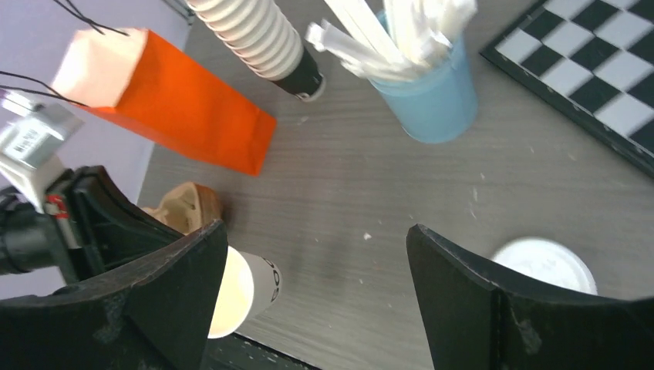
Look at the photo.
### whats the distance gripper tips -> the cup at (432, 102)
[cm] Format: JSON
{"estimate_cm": 27.2}

